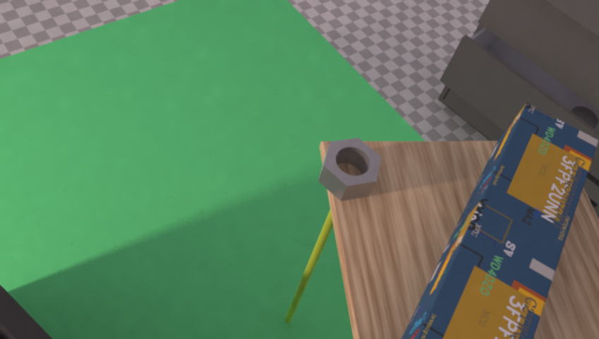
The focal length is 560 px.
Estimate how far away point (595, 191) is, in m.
1.287
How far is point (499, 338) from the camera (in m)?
0.257
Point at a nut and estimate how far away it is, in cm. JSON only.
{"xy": [355, 158], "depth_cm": 34.5}
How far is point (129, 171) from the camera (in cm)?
64.6
